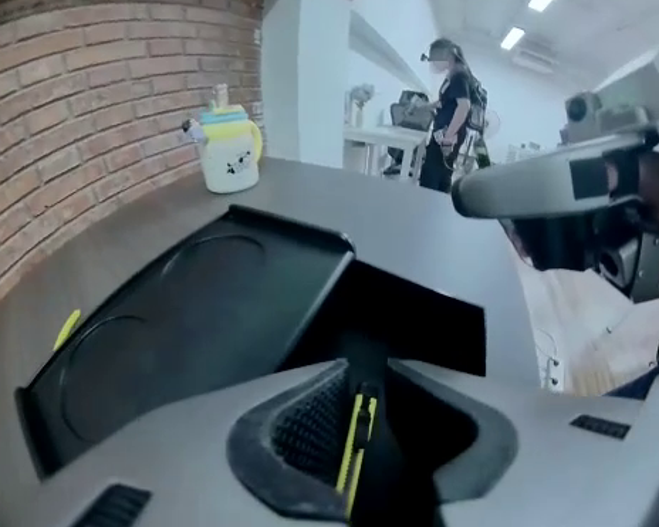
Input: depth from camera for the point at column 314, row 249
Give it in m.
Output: Roughly 0.17m.
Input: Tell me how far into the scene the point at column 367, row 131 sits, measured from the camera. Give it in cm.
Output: That's 129cm.
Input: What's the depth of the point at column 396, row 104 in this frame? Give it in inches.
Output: The depth is 75in.
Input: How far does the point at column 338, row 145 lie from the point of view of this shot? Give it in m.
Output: Approximately 1.11m.
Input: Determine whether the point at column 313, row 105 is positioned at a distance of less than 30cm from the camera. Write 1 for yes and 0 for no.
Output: 0
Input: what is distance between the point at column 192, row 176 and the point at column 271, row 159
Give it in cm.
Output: approx 24cm
